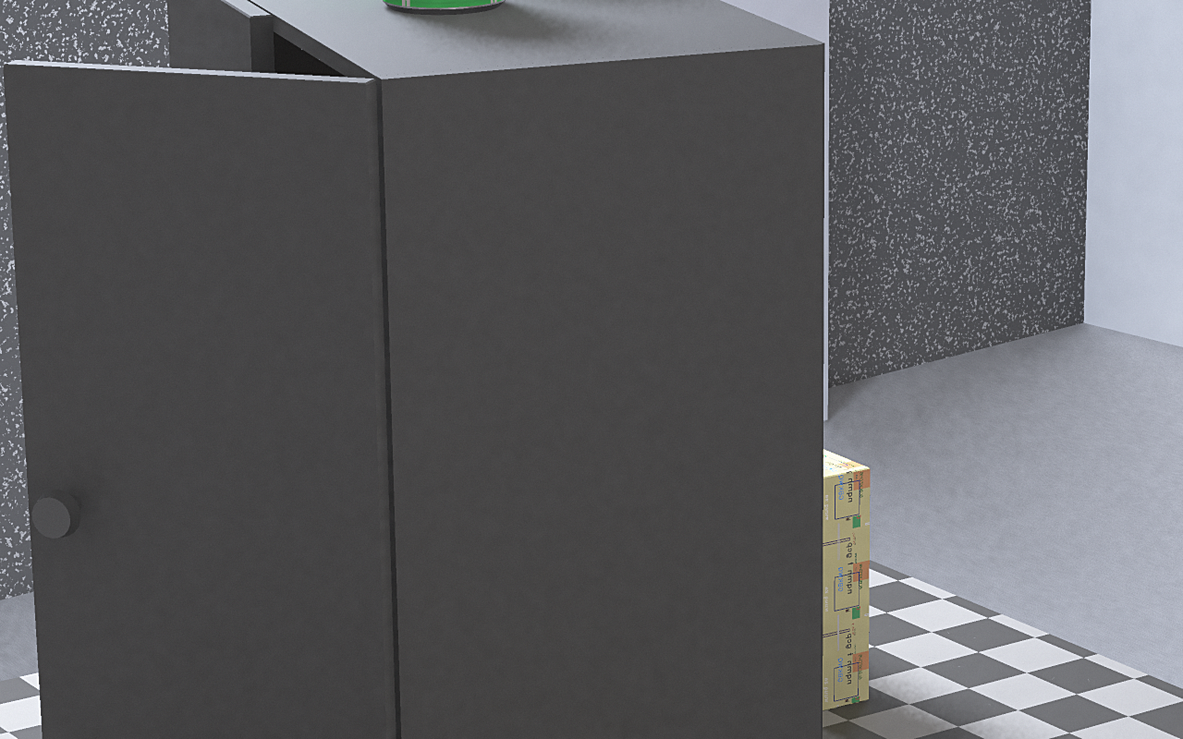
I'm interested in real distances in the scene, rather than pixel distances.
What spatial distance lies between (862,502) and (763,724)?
32.1cm

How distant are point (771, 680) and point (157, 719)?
1.160 feet

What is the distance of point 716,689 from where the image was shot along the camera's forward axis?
2.072 meters

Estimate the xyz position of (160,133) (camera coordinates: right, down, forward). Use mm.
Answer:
(-234, -128, 1953)

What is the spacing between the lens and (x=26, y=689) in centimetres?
245.9

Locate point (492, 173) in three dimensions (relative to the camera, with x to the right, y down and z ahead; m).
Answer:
(-0.054, -0.106, 1.947)

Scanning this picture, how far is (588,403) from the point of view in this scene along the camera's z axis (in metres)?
2.000

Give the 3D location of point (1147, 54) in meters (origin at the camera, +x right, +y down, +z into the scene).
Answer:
(0.873, -0.494, 5.650)

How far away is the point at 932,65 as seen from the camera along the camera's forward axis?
551.4 centimetres

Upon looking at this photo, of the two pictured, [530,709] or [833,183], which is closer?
[530,709]

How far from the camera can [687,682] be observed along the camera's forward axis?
2064 mm

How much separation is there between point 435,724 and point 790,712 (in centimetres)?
21.7

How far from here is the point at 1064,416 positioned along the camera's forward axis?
5.337 metres

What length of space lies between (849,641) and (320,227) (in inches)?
24.26

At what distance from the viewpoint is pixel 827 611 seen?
7.809 feet

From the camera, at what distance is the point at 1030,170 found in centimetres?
570.5

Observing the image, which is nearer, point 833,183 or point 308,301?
point 308,301

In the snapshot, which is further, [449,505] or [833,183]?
[833,183]

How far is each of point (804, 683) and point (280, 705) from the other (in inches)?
12.08

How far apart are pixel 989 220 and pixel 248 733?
12.305 ft

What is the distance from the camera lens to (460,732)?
6.638 feet
